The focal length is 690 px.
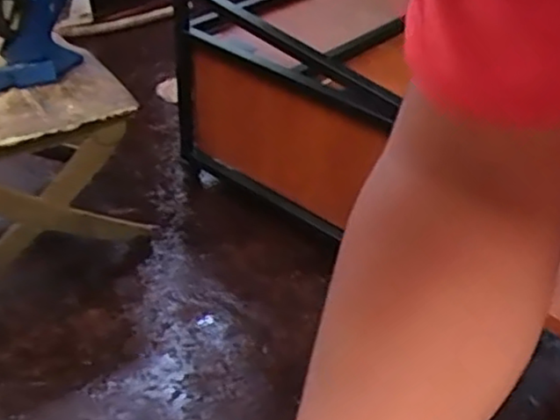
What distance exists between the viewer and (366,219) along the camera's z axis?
32.5 cm

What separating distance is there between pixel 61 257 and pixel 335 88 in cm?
66.3

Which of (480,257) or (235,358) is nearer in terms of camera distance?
(480,257)

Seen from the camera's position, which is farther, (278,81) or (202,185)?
(202,185)

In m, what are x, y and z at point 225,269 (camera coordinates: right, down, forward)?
(-0.117, 0.127, 1.477)

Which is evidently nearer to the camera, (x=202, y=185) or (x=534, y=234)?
(x=534, y=234)

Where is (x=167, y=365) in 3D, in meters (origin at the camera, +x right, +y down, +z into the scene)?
(-0.204, 0.281, 1.250)

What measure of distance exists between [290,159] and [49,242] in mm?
544

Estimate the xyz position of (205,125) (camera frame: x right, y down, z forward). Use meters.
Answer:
(-0.178, -0.202, 1.635)

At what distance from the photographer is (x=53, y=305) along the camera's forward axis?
54.75 inches

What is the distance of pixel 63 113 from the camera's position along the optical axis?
1290mm

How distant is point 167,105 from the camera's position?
2.109 meters

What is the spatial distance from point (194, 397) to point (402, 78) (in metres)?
0.817

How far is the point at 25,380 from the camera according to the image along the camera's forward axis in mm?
1203

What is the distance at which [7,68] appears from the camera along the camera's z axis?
1370 millimetres

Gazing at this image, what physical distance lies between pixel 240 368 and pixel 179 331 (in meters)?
0.152

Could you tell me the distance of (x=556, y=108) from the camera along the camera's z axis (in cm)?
25.5

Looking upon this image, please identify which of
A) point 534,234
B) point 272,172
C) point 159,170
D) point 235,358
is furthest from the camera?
point 159,170

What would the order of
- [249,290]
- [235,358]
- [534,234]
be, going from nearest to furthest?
[534,234]
[235,358]
[249,290]

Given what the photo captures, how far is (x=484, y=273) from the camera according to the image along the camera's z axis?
317mm

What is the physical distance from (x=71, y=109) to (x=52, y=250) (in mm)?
306

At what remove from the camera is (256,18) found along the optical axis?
161.9 cm

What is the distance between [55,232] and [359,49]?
0.733 meters
